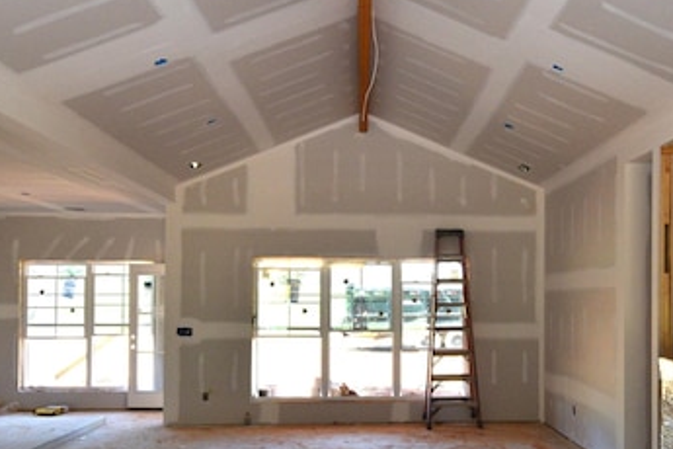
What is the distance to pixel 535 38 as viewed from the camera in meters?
4.08

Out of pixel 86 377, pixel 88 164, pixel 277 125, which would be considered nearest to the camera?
pixel 88 164

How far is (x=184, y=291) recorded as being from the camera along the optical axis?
7331mm

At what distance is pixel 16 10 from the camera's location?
11.2 feet

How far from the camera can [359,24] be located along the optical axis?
4.54 metres

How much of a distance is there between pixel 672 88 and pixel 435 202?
140 inches

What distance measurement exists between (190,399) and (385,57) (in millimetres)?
4187

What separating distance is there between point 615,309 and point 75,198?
5.51 m

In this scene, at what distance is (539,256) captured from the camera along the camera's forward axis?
7.24 metres

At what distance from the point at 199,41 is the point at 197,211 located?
3.28 meters

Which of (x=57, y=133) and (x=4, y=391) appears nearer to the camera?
(x=57, y=133)

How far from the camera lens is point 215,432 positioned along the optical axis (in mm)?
6860

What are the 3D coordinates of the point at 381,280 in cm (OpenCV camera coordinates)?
(52, 64, 739)

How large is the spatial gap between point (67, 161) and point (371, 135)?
331 centimetres

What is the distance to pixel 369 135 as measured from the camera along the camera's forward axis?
24.4ft

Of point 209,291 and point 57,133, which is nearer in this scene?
point 57,133

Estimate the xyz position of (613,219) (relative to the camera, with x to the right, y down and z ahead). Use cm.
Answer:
(227, -4, 522)

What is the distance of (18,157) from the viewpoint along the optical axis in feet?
17.2

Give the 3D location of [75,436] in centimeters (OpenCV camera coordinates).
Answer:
(-261, 214, 667)

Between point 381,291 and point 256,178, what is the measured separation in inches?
73.2

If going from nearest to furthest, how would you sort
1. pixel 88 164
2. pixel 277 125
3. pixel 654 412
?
pixel 654 412
pixel 88 164
pixel 277 125

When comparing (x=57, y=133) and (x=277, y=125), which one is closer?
(x=57, y=133)

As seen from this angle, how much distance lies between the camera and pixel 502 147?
21.2 feet
